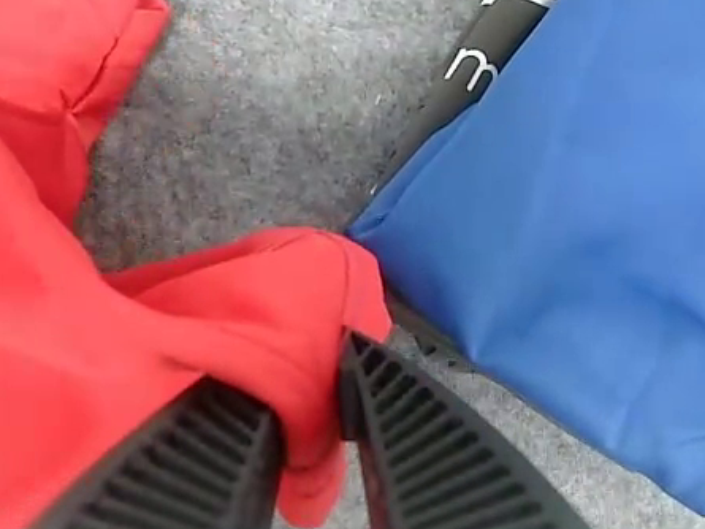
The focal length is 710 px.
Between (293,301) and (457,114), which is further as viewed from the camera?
(457,114)

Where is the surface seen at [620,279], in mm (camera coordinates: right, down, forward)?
(82, 5, 217)

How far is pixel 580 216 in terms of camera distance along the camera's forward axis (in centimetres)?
21.6

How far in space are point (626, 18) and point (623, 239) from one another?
69 millimetres

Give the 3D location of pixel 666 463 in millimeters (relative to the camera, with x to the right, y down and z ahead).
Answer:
(92, 58, 210)

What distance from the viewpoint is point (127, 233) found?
21.9 cm

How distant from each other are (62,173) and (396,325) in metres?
0.110

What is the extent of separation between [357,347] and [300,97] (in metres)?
0.124

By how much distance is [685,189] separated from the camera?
22.4 centimetres

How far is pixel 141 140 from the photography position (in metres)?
0.220

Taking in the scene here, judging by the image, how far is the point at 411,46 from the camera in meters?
0.240

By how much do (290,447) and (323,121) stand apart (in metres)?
0.133

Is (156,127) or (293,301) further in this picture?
(156,127)

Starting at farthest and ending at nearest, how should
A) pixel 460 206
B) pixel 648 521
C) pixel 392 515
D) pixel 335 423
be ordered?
pixel 648 521 > pixel 460 206 > pixel 335 423 > pixel 392 515

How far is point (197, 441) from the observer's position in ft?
0.339

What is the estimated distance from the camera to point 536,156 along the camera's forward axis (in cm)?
21.0

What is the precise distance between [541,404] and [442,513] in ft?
0.444

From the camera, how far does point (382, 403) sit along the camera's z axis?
0.112 metres

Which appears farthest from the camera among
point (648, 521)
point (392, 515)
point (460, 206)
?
point (648, 521)

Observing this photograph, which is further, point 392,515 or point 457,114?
point 457,114

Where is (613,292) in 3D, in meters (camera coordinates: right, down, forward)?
(0.079, 0.008, 0.215)

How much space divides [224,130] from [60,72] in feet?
0.163

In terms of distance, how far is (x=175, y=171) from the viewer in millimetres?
222
